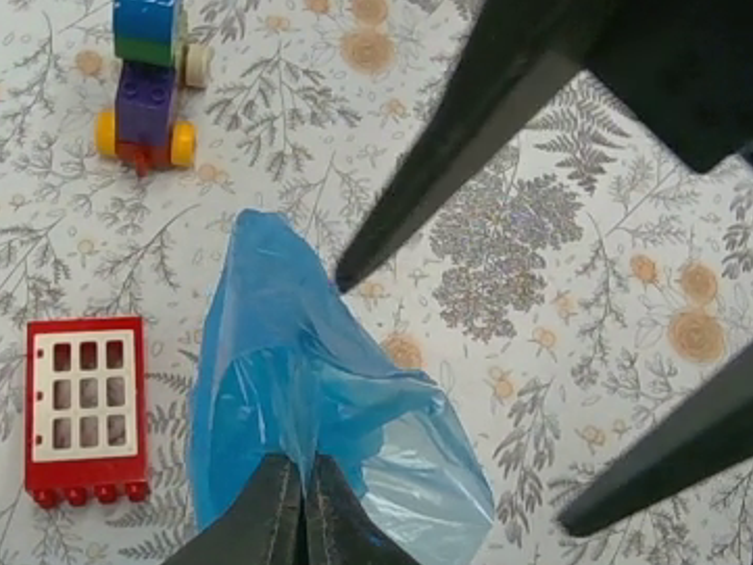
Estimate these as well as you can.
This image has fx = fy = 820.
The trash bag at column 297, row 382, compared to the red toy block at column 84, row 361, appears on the right side in the image.
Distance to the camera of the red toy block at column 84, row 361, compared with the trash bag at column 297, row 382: farther.
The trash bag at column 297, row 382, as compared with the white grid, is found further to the right in the image.
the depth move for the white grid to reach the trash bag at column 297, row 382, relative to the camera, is closer
